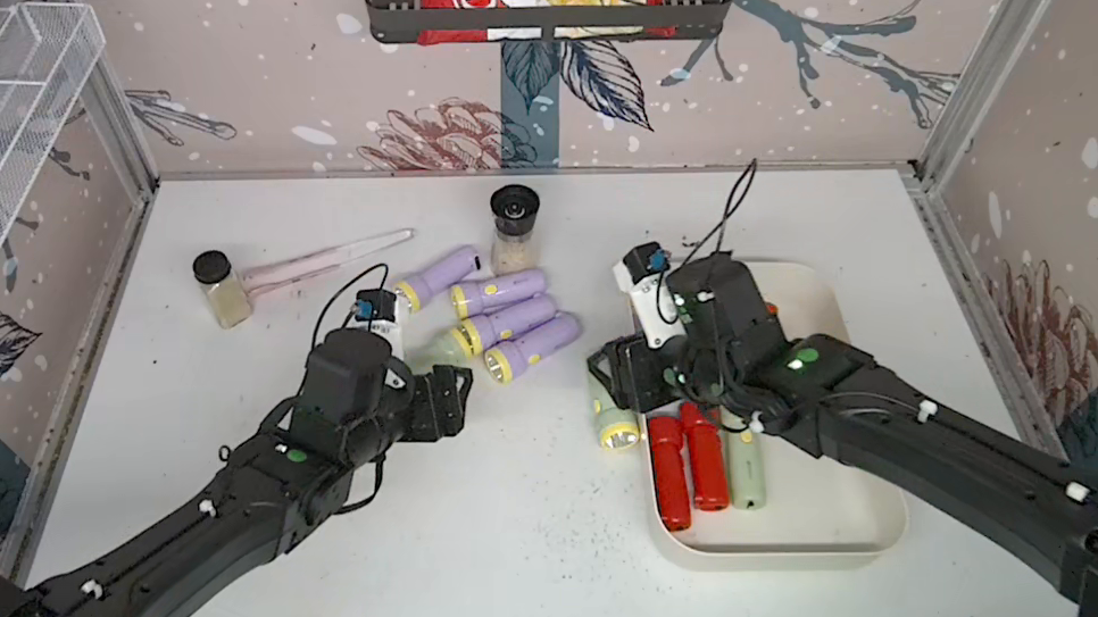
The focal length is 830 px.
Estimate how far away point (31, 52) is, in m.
0.935
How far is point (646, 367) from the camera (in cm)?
74.9
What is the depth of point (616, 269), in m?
0.782
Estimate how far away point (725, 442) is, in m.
0.927
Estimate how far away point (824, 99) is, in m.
1.199
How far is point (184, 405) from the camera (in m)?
1.000
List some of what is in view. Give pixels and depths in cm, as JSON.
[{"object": "red flashlight upright", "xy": [666, 436], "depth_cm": 91.8}, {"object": "small glass spice bottle", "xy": [213, 269], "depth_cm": 100.0}, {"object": "black-top pepper grinder", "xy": [514, 207], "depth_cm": 103.8}]
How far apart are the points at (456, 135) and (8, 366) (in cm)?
65.1
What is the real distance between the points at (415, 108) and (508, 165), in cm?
17.2
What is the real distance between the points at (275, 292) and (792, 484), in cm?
67.8
